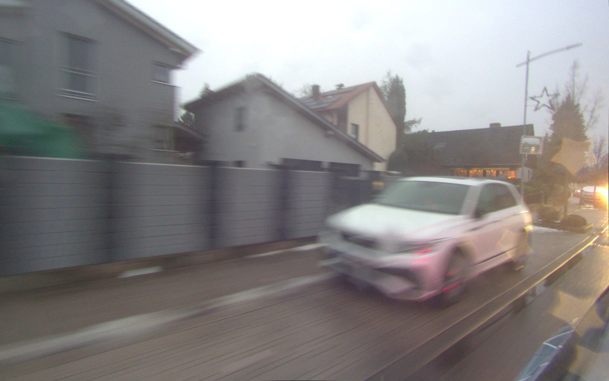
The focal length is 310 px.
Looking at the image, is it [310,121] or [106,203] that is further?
[310,121]

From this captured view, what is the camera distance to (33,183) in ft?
12.5

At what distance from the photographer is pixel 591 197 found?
2833 centimetres

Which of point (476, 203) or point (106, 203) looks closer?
point (106, 203)

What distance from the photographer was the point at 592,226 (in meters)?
11.7

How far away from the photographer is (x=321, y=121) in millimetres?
15218

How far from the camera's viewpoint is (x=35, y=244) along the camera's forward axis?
12.6 feet

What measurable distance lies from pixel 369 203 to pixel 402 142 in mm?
36935

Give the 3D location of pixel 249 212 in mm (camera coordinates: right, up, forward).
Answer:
(-932, -456, 5795)

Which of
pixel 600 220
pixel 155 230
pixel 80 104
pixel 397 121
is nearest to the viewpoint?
pixel 155 230

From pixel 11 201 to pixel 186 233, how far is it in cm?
213

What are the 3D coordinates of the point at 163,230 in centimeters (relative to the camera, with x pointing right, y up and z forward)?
(-208, -63, 481)

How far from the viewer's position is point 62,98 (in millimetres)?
11811

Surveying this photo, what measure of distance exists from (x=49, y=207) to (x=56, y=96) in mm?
10380

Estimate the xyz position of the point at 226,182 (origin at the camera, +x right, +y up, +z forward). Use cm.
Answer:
(-127, 7, 541)

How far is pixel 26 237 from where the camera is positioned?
3.74 meters

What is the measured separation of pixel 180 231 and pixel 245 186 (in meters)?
1.35

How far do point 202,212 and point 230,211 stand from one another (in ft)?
1.74

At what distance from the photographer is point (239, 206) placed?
566 cm

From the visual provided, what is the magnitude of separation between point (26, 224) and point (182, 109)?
109 inches

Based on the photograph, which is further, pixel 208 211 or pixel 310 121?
pixel 310 121

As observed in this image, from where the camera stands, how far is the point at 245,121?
1435 centimetres

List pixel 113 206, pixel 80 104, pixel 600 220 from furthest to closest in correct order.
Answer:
pixel 600 220 → pixel 80 104 → pixel 113 206
